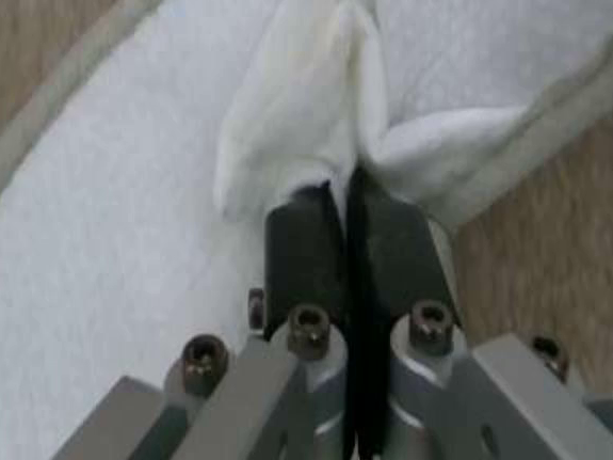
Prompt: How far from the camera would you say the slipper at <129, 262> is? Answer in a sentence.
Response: The camera's distance to the slipper at <129, 262> comes out to 5.6 inches.

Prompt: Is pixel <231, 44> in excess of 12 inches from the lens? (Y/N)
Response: N

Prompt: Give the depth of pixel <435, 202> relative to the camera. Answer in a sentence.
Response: The depth of pixel <435, 202> is 5.4 inches.

